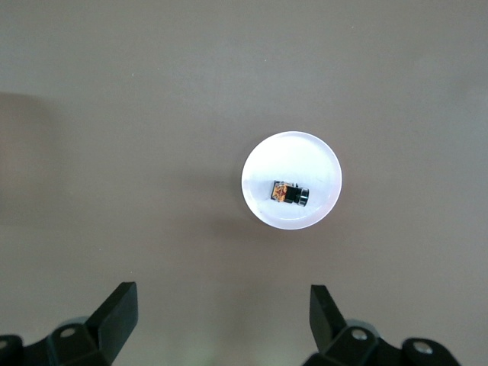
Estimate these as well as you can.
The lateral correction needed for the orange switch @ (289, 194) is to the right.
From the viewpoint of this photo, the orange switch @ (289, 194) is 0.543 m away.
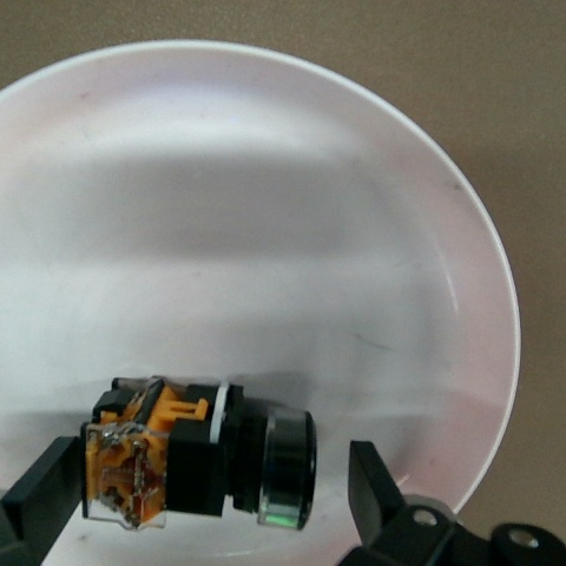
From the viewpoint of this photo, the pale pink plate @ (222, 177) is 0.131 m away.
